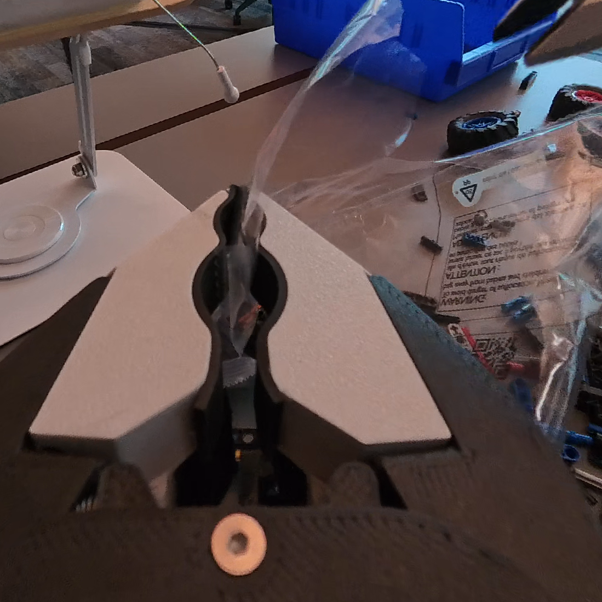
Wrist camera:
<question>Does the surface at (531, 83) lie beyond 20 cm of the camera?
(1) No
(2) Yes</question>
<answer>2</answer>
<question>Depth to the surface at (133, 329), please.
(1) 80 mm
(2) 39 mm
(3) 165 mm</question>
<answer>1</answer>
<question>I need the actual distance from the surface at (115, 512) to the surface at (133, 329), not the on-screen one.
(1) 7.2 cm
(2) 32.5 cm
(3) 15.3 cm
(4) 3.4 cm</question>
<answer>4</answer>
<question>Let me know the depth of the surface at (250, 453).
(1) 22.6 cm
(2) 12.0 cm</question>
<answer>1</answer>
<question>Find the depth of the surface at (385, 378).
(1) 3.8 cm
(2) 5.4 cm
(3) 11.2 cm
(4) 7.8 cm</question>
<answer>4</answer>
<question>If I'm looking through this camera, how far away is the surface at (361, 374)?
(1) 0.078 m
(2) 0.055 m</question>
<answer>1</answer>
